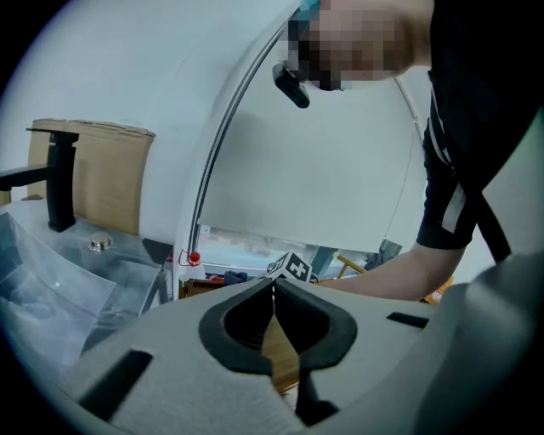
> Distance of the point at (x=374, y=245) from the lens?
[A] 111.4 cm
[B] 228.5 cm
A
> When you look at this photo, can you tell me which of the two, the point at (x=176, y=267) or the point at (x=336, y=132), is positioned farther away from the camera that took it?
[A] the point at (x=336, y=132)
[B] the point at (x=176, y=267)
A
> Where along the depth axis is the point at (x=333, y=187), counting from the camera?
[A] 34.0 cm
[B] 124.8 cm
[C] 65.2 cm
C
